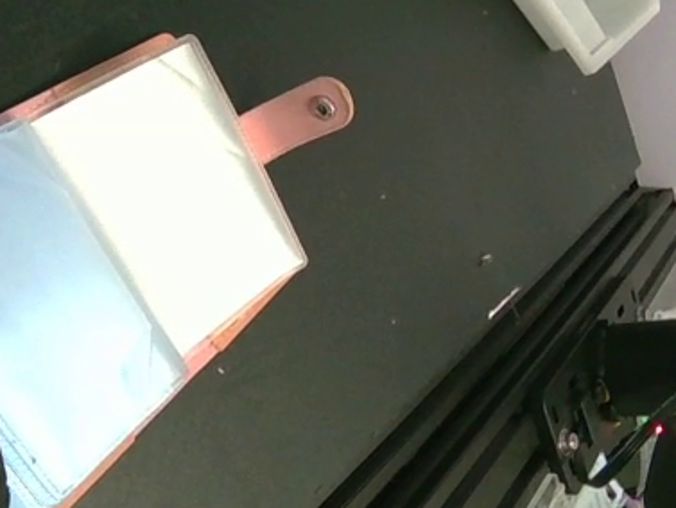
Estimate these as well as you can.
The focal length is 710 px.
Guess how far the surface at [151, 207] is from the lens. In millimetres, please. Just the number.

231

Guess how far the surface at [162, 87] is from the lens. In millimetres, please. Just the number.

227

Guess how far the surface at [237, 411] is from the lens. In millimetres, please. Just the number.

257

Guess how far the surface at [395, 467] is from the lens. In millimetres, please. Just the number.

325

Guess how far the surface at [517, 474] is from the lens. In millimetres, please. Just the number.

398

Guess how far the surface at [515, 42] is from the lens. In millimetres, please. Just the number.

490

